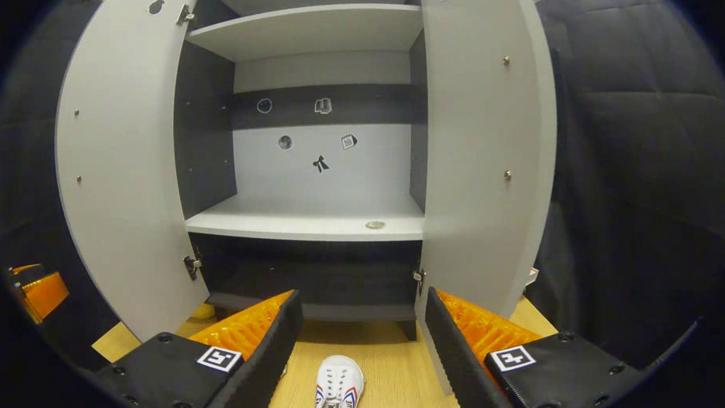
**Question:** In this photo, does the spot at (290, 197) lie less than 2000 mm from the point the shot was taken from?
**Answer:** Yes.

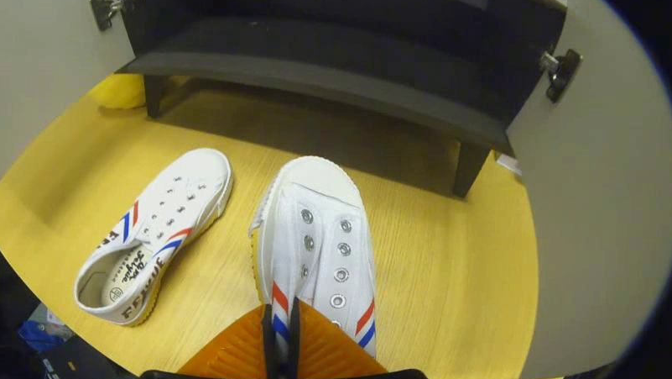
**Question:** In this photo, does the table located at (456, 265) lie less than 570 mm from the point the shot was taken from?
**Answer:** Yes.

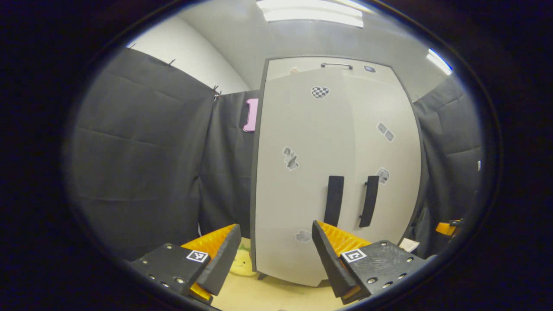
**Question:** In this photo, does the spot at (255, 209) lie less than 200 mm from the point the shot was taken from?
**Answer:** No.

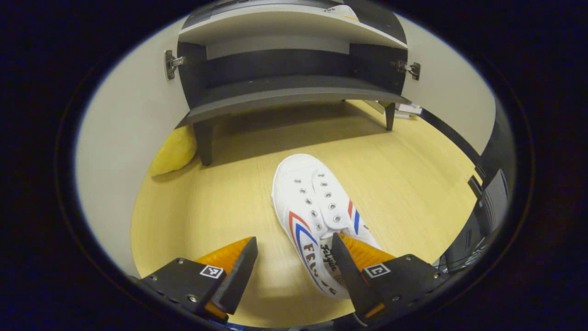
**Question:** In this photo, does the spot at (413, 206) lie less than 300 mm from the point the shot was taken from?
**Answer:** Yes.

